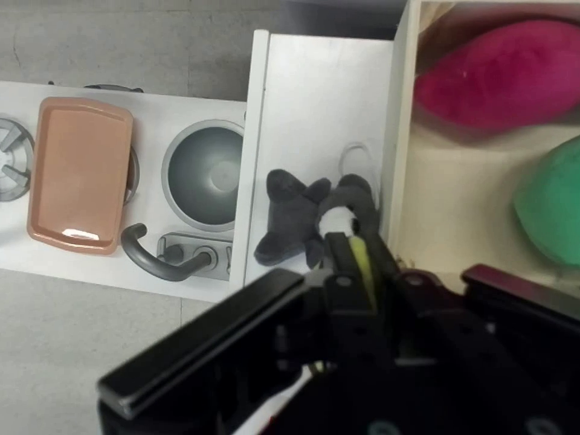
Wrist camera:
(1) Which object has the greater depth, the spot at (35, 95) or the grey toy at (290, 222)?
Solution: the spot at (35, 95)
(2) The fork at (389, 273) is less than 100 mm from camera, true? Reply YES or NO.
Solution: not in view
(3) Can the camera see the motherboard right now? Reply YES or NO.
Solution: NO
